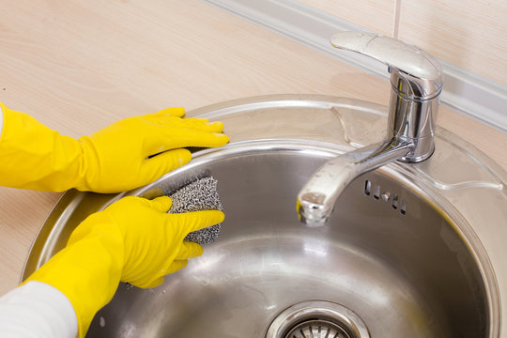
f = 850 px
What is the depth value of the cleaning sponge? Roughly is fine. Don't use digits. one thousand one hundred forty-six millimetres
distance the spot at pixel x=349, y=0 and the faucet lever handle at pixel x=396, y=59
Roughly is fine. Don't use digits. three hundred fourteen millimetres
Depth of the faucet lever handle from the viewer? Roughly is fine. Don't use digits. nine hundred thirty millimetres
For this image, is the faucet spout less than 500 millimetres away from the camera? no
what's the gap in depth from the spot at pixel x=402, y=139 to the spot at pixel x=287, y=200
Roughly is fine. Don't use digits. one hundred fifty-seven millimetres
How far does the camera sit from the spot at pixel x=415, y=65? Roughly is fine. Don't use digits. nine hundred twenty-seven millimetres
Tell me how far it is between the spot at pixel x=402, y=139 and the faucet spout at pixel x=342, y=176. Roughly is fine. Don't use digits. one hundred eighty-one millimetres
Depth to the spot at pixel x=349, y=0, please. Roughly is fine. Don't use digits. one thousand two hundred nineteen millimetres
